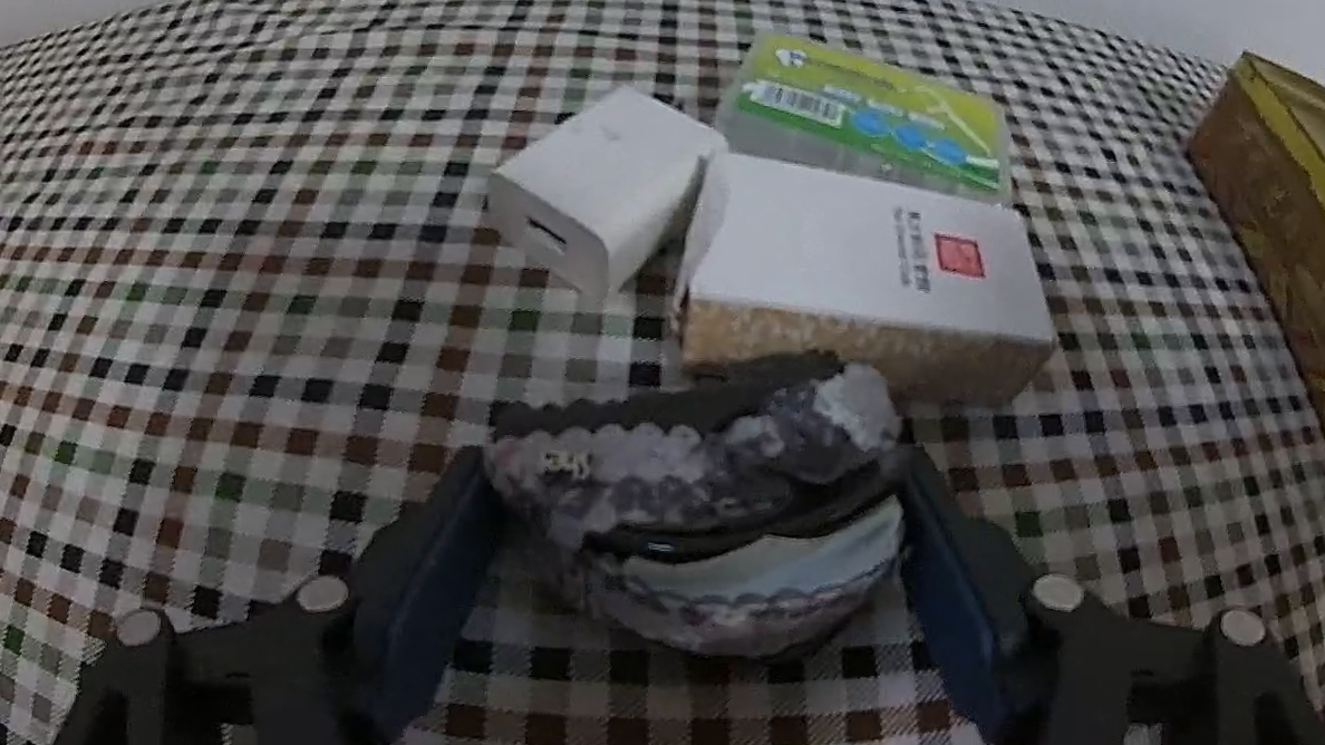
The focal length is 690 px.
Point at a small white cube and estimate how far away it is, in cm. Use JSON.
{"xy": [589, 202], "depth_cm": 16.4}
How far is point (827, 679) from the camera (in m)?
0.116
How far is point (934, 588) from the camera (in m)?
0.087
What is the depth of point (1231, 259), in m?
0.211
